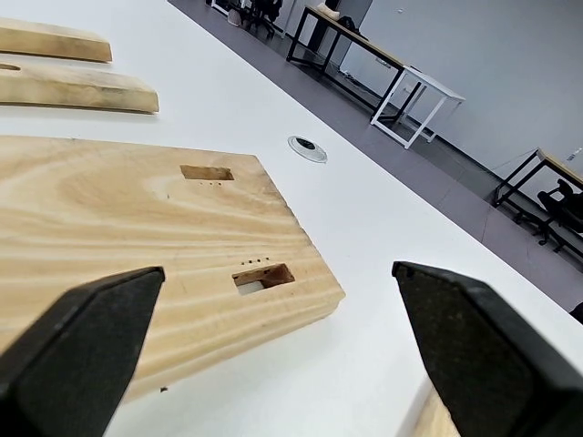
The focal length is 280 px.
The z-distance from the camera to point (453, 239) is 38.7 cm.
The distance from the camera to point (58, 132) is 23.0 cm.
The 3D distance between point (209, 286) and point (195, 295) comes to 0.9 cm.
